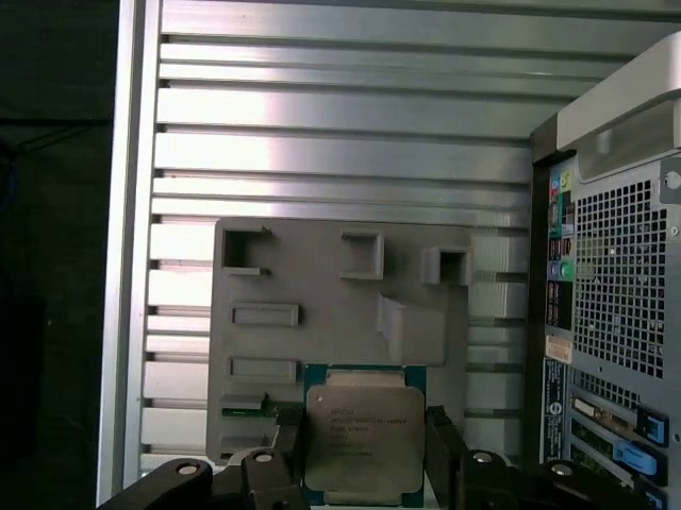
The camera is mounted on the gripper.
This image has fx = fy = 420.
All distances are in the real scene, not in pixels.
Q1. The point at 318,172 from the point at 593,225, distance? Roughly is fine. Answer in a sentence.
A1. From the point at 318,172 to the point at 593,225 it is 22 centimeters.

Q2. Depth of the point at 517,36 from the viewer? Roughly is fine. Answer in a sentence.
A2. Along the camera's viewing axis, the point at 517,36 is 37 centimeters out.

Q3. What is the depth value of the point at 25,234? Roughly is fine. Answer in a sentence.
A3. The estimated depth of the point at 25,234 from the camera is 120 centimeters.

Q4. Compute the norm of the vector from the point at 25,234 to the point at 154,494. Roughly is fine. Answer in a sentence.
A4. The vector from the point at 25,234 to the point at 154,494 has a length of 141 centimeters.

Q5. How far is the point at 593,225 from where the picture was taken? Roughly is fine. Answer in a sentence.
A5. The z-distance from the camera to the point at 593,225 is 29 centimeters.

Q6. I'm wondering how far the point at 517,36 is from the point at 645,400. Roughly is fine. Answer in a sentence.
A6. distance from the point at 645,400 to the point at 517,36 is roughly 31 centimeters

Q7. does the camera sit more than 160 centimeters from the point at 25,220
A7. no

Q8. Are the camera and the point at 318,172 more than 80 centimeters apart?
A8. no

